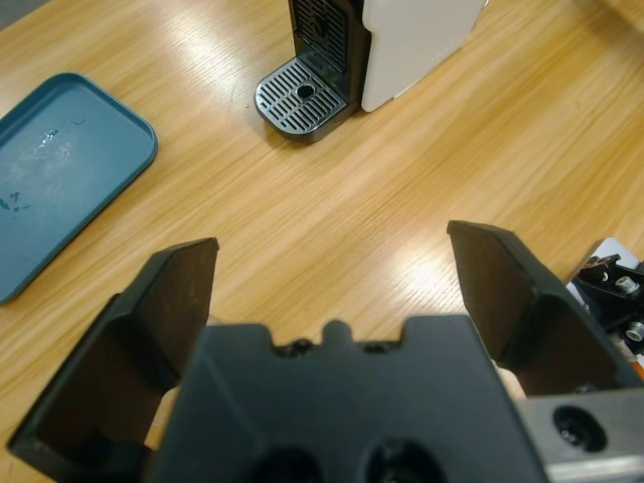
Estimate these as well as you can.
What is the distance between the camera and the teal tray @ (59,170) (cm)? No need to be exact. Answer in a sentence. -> The camera is 31 centimeters from the teal tray @ (59,170).
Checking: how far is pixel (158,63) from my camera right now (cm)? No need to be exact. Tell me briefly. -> Around 35 centimeters.
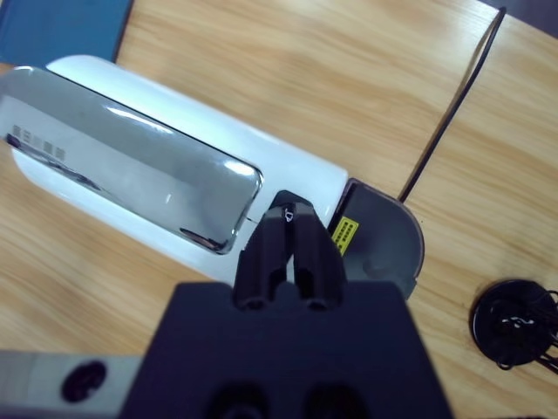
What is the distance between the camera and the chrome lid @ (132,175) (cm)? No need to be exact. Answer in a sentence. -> The camera is 14 centimeters from the chrome lid @ (132,175).
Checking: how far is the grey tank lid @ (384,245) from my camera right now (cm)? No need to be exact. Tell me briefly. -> Around 18 centimeters.
